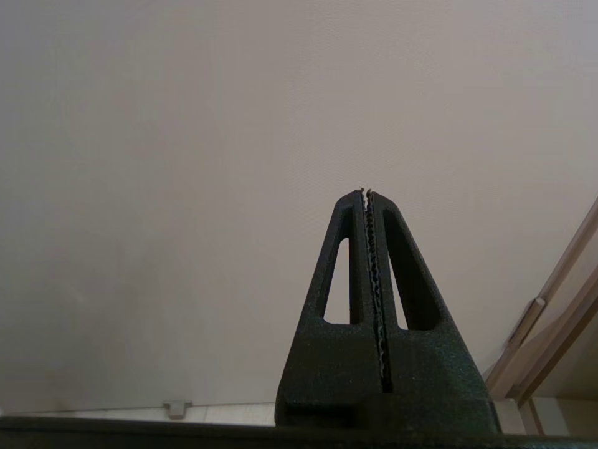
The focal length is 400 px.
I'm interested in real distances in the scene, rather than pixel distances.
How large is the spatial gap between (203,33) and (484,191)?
0.359 metres

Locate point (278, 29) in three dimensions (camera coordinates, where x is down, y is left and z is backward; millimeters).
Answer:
(-179, 18, -370)

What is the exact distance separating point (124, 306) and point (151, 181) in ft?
0.855

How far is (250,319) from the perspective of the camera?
0.660 metres

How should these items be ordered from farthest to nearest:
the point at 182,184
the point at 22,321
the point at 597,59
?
the point at 22,321, the point at 182,184, the point at 597,59

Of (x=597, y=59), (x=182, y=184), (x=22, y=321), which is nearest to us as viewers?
(x=597, y=59)

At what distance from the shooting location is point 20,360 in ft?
2.492

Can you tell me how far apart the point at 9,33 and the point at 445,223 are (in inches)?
19.98

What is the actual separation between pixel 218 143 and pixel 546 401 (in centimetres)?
81.1

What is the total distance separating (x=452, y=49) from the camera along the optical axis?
1.225 ft

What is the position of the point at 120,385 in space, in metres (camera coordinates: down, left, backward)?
(0.324, 0.357, -0.824)

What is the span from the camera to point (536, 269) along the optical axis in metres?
0.569

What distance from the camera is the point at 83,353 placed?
73.8 centimetres

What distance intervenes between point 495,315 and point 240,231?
1.455 ft

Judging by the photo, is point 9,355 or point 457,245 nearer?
point 457,245

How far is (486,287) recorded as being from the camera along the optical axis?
0.598 meters

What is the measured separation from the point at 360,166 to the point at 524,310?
15.89 inches

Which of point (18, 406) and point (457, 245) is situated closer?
point (457, 245)

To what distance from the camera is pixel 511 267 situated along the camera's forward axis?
566 mm

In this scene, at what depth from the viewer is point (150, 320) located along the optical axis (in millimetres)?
665

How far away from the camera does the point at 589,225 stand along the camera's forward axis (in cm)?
50.7

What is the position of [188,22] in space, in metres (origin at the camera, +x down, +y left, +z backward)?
(-0.184, 0.100, -0.370)

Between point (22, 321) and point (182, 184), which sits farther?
point (22, 321)
